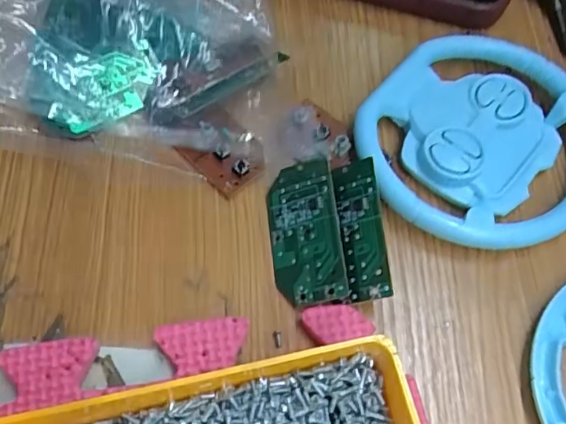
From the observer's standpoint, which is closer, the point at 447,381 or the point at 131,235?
the point at 447,381

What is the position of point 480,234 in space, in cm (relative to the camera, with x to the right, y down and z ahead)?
(7.8, 0.9, 22.4)

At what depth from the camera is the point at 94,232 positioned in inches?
9.03

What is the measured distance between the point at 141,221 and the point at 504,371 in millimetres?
157

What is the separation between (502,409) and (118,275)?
0.515 feet

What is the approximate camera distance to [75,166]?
0.772ft

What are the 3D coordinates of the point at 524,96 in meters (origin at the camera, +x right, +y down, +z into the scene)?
(0.106, -0.051, 0.254)

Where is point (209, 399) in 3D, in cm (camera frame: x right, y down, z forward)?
(-2.3, 5.9, 17.0)

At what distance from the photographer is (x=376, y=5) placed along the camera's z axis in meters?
0.293

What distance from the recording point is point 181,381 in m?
0.158

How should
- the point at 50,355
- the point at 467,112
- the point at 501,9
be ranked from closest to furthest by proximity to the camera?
the point at 50,355
the point at 467,112
the point at 501,9

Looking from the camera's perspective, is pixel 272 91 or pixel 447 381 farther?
pixel 272 91

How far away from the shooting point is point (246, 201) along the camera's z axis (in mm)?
240

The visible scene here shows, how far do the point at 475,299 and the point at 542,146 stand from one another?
0.078m

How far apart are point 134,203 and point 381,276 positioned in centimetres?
10.8

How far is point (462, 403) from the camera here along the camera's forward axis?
20.7 centimetres

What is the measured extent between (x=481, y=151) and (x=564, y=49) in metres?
0.086

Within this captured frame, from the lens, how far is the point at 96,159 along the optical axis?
238mm

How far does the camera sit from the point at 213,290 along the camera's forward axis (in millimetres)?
221

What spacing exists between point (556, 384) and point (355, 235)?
91 mm

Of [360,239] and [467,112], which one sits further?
[467,112]

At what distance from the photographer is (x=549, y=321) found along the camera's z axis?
215mm

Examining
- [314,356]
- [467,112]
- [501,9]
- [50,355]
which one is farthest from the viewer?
[501,9]
